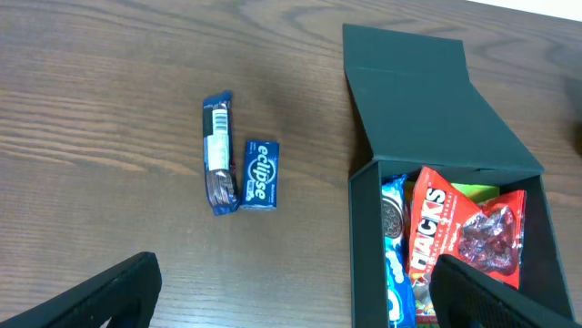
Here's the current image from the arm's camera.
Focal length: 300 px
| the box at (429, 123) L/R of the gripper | Right |
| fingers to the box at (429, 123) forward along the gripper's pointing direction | 26.7 centimetres |
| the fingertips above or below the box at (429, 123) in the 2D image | Below |
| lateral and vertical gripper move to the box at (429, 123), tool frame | 16.3 centimetres right, 3.9 centimetres down |
